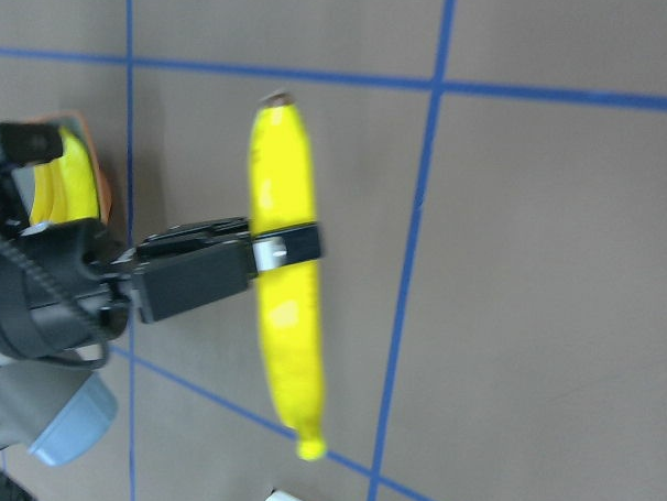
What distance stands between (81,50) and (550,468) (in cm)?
71.2

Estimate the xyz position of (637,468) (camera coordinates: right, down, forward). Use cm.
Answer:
(24.4, 17.5, 40.6)

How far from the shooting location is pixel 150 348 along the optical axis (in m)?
0.715

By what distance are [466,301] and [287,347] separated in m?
0.208

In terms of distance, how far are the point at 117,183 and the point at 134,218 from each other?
0.053 meters

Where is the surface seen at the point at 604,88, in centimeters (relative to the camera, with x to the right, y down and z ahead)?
(19.4, -11.6, 36.1)

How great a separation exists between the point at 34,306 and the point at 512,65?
0.360 m

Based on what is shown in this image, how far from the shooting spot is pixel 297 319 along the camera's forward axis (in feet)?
0.979

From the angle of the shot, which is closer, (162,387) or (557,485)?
(557,485)

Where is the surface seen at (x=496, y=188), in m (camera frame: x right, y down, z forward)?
(0.134, -0.051, 0.416)

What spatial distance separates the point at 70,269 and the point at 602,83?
364mm

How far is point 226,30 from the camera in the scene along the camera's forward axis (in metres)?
0.524

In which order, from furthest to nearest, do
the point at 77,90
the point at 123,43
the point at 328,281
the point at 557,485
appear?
the point at 77,90 → the point at 123,43 → the point at 328,281 → the point at 557,485

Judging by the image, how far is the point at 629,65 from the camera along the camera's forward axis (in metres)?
0.351

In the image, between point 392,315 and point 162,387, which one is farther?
point 162,387

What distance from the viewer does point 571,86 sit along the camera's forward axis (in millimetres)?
371

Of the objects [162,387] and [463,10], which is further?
[162,387]

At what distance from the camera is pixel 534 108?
38.8 centimetres

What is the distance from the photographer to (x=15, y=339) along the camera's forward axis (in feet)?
0.834

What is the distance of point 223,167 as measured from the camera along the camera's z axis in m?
0.568

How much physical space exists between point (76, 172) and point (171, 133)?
0.122 m

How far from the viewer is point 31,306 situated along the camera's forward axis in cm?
25.1

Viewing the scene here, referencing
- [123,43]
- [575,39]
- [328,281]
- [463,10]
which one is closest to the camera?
[575,39]
